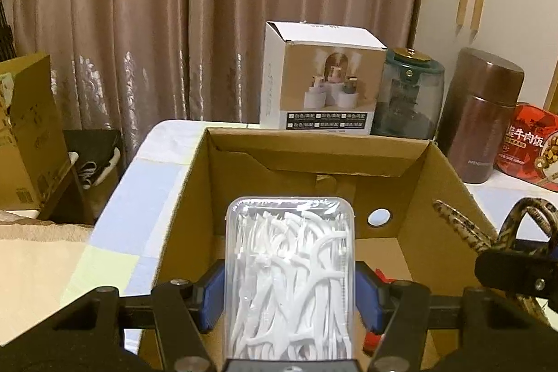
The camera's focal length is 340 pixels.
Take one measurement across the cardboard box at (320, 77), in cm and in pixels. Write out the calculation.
Real size ~ 15.4 cm
Edge pixels: (263, 74), (380, 82)
Apparent size = sqrt((380 - 263)**2 + (82 - 74)**2) = 117 px
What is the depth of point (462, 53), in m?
0.434
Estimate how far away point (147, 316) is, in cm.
8.9
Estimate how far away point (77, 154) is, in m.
1.079
